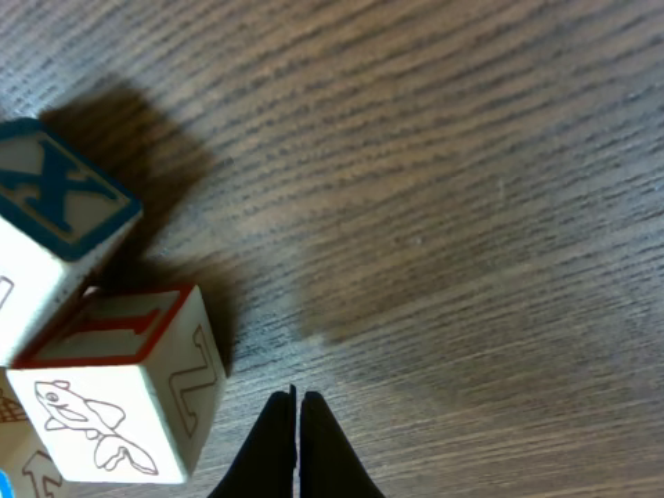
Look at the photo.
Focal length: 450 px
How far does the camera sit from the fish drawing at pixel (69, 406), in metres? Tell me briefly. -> I'd say 0.081 metres.
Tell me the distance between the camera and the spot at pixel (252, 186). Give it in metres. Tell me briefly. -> Roughly 0.092 metres.
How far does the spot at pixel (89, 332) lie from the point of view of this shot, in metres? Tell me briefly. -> Estimated at 0.087 metres.
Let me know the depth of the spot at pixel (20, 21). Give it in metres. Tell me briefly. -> Close to 0.081 metres.
